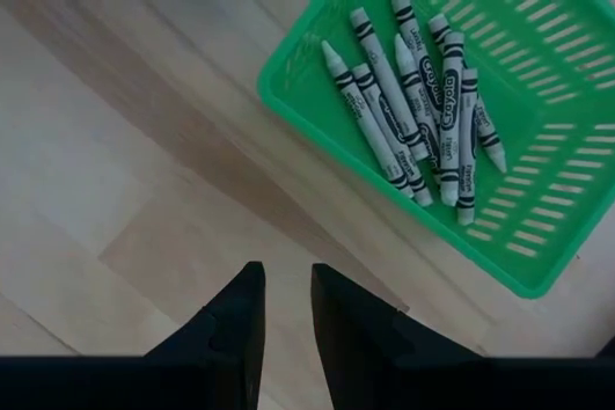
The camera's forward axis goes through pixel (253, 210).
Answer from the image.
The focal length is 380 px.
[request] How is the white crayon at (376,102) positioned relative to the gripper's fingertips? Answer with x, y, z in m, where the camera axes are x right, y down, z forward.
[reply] (0.052, -0.074, 0.083)
